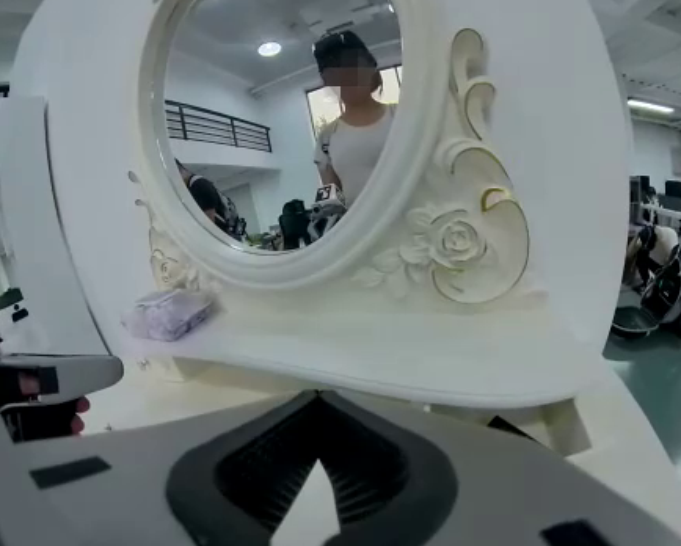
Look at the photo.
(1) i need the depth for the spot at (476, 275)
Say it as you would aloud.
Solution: twenty-six centimetres
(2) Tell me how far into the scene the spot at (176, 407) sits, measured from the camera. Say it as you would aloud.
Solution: thirty centimetres
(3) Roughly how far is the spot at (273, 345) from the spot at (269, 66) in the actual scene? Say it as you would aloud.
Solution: five hundred thirty-seven centimetres
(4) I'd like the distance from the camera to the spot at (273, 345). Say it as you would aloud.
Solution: twenty-nine centimetres
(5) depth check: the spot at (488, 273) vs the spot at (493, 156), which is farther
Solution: the spot at (488, 273)
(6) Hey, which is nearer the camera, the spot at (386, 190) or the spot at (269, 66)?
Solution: the spot at (386, 190)
